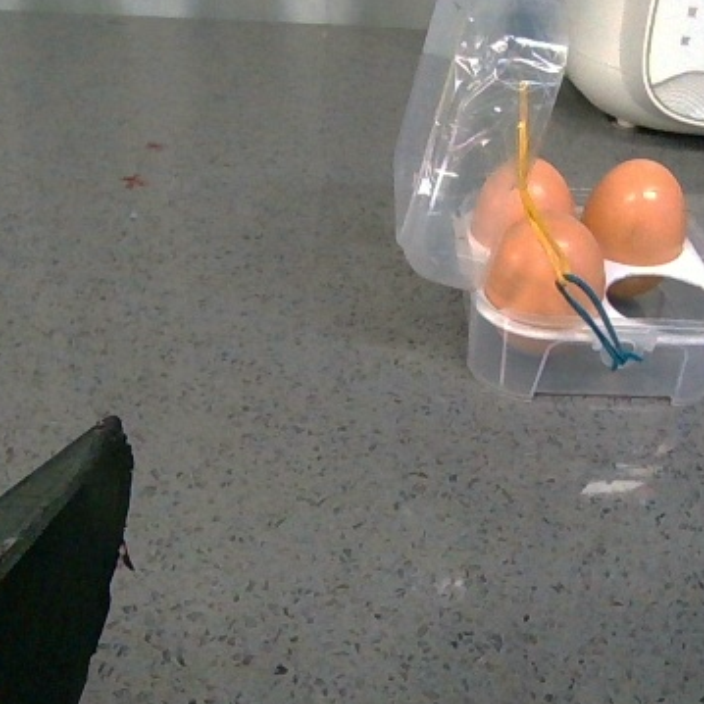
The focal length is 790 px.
Looking down the gripper's axis, the fingertips are behind the egg at 501,206 by 18.4 centimetres.
The arm's lateral step to align the jaws with the egg at 501,206 is 3.6 centimetres right.
